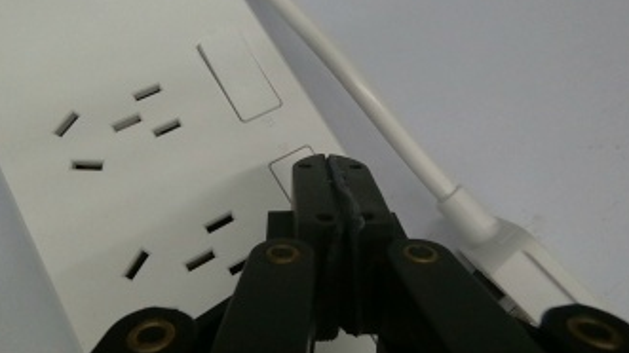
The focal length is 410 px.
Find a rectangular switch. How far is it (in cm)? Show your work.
Location: (238, 80)
Opposite edges: (220, 85), (258, 63)
Size in pixels = √((258 − 220)² + (85 − 63)²) = 44 px
True size ≈ 1.4 cm
Depth = focal length × true size / size in pixels = 410 × 1.4 / 44 = 13.0 cm
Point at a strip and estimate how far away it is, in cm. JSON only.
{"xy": [37, 74], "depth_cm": 11.6}
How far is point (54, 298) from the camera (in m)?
0.120
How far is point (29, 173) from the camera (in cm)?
10.7
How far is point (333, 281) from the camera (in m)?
0.081
